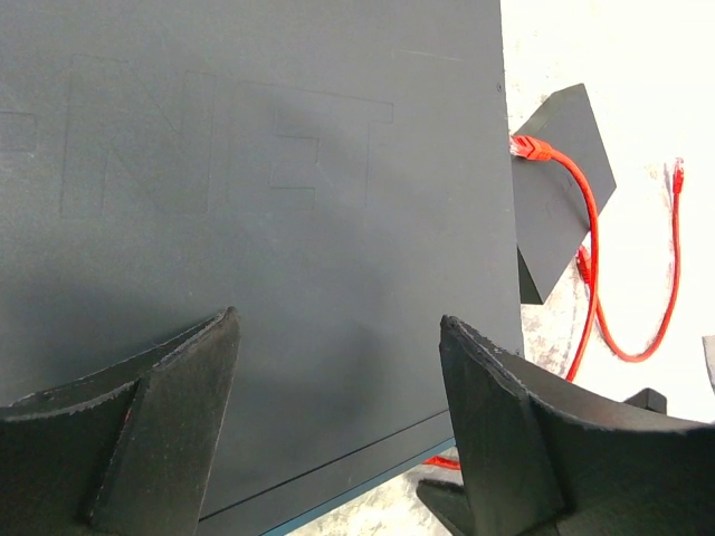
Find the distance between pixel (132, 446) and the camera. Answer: 7.9 cm.
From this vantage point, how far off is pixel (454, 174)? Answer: 22.3 cm.
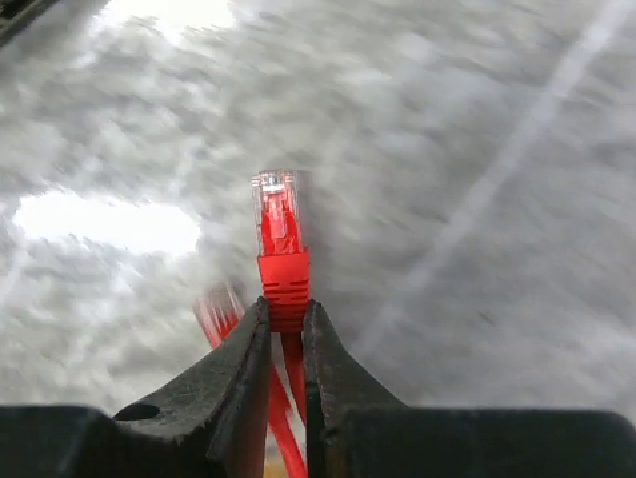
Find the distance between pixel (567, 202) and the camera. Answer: 15.2 cm.
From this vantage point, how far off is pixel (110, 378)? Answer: 16.4 cm.
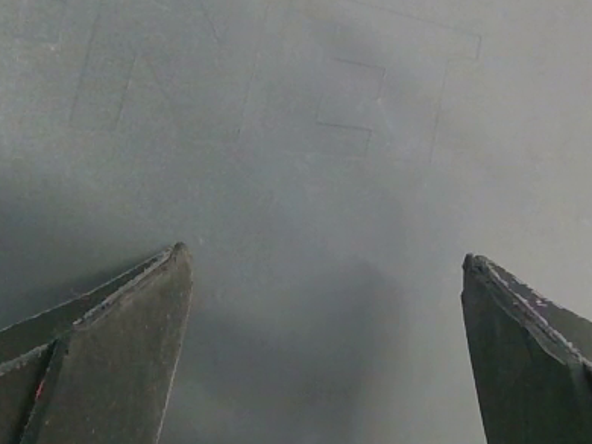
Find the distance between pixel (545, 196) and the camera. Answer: 22.7 cm.
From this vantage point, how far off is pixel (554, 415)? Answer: 8.4 cm.
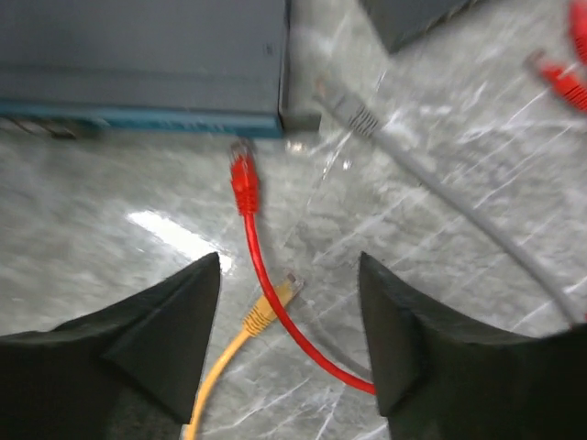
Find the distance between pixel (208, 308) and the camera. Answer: 12.9 cm.
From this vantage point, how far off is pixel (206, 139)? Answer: 21.4 cm.
